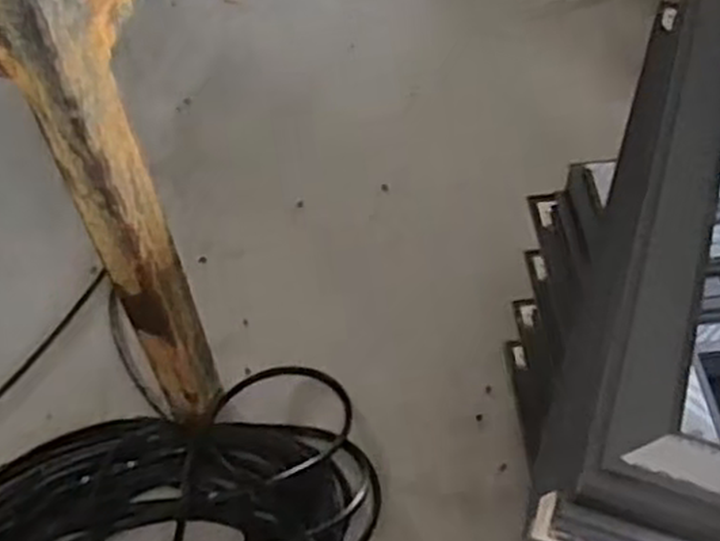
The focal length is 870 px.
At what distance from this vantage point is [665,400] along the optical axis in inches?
19.93

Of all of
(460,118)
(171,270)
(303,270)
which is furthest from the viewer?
(460,118)

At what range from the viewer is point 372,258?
1.151 m

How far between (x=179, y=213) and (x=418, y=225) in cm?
32.6

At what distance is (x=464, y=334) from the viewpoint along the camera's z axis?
1073 millimetres

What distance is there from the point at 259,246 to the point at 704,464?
757 mm

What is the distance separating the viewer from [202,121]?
1216 millimetres

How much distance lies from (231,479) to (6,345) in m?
0.358

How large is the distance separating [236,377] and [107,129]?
47.0cm

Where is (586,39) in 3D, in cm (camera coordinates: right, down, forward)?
(34.7, -35.3, 131.0)

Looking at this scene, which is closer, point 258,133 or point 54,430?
point 54,430

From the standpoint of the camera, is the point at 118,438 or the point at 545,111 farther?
the point at 545,111

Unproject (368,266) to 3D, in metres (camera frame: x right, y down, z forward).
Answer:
(0.011, -0.006, 1.146)

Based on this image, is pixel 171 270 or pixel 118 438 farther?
pixel 118 438

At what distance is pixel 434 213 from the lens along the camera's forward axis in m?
1.178

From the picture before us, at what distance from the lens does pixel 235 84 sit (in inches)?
51.75

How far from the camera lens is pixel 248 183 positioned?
1.194 meters

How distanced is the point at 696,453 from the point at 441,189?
29.55 inches

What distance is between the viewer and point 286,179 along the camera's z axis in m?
1.207

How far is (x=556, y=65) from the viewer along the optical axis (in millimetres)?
1287

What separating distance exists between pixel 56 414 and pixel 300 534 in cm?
33.3

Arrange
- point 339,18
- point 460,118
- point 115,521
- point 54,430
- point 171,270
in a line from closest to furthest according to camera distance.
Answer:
1. point 171,270
2. point 115,521
3. point 54,430
4. point 460,118
5. point 339,18

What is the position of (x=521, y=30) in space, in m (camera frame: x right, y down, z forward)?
(0.254, -0.379, 1.349)
